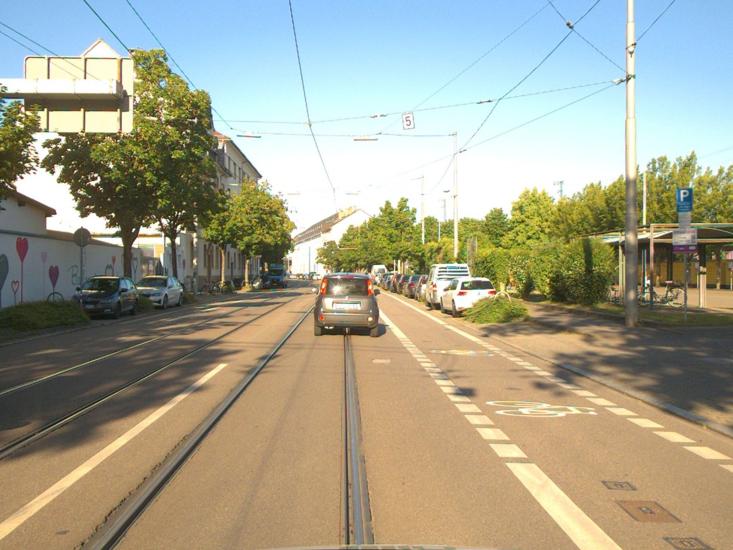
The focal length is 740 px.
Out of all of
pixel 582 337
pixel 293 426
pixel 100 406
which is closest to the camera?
pixel 293 426

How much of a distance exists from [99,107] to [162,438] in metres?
16.0

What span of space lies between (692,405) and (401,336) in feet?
32.5

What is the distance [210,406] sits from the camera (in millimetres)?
8545

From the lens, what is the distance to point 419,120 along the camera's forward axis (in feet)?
65.8

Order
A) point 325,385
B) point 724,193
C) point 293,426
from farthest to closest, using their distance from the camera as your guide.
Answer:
1. point 724,193
2. point 325,385
3. point 293,426

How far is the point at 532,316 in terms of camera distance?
2473cm

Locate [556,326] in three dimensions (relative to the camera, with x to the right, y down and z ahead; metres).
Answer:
(5.48, 1.40, 21.40)

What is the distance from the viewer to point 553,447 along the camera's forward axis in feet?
22.4

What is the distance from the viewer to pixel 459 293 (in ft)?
92.8

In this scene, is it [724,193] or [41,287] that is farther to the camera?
[724,193]

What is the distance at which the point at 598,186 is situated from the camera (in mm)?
74478

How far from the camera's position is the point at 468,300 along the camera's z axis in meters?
27.9

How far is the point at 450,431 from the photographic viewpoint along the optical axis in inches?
292

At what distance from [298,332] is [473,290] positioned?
1057 cm

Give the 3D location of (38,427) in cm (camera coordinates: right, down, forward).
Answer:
(-333, 148, 748)

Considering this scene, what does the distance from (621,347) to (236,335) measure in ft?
29.7

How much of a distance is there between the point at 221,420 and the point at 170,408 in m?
0.88

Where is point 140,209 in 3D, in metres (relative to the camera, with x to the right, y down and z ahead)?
(-9.65, -2.69, 31.52)

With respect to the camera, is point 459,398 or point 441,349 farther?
point 441,349

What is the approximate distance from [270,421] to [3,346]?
9.88ft

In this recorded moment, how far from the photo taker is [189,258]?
56.9 m
